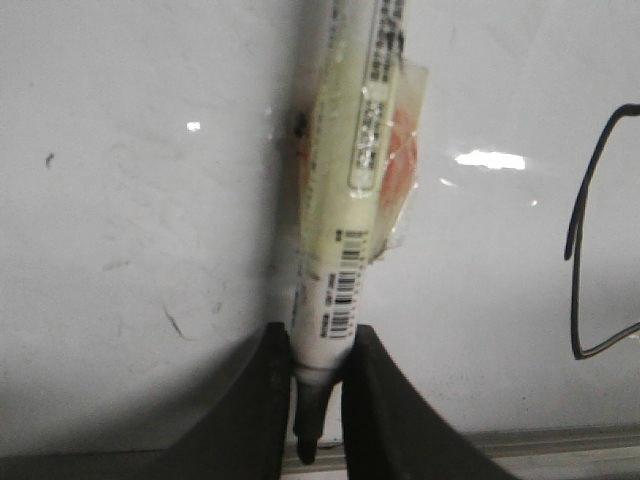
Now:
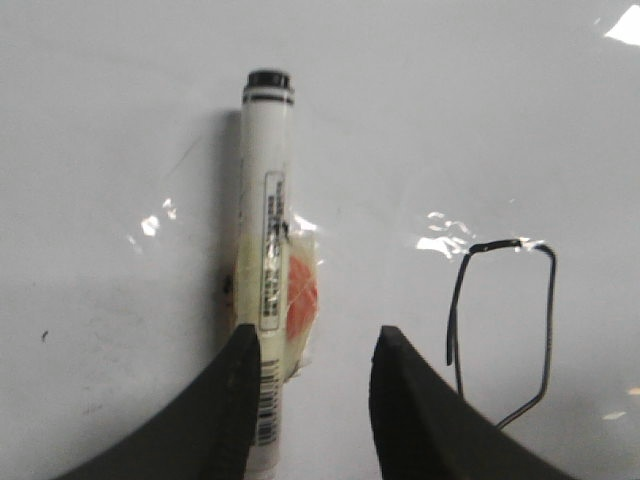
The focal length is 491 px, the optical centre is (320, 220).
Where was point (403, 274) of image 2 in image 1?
[527, 134]
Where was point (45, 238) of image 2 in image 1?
[47, 17]
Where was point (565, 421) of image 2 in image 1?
out of view
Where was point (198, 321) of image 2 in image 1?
[255, 166]
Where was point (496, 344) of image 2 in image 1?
[627, 241]
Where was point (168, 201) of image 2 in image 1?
out of view
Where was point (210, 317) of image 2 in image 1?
[271, 162]
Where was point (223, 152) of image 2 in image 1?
out of view
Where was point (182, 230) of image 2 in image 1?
[237, 32]
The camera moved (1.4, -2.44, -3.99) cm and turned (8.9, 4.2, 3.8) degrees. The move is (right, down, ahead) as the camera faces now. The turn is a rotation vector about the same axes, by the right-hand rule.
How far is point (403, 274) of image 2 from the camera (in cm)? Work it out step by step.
Match in image 1: (527, 134)
Lens distortion: small
Corrected for the turn = (527, 134) rotated by (-8.9, -4.2, -3.8) degrees = (479, 201)
Shift in x = 479 - 403 = 76 px
Pixels from centre = 479 - 320 = 159 px
Depth = (focal length * move right - pixels from centre * move ahead) / shift = (491 * 1.4 - 159 * (-3.99)) / 76 = (687.4 - (-634.41)) / 76 = 1321.81 / 76 = 17.4 cm
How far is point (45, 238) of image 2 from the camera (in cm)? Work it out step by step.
Match in image 1: (47, 17)
Lens distortion: small
Corrected for the turn = (47, 17) rotated by (-8.9, -4.2, -3.8) degrees = (2, 114)
Shift in y = 114 - 238 = -124 px
Pixels from centre = 114 - 220 = -106 px
Depth = (focal length * move down - pixels from centre * move ahead) / shift = (491 * (-2.44) - (-106) * (-3.99)) / (-124) = (-1198.04 - 422.94) / (-124) = -1620.98 / (-124) = 13.1 cm
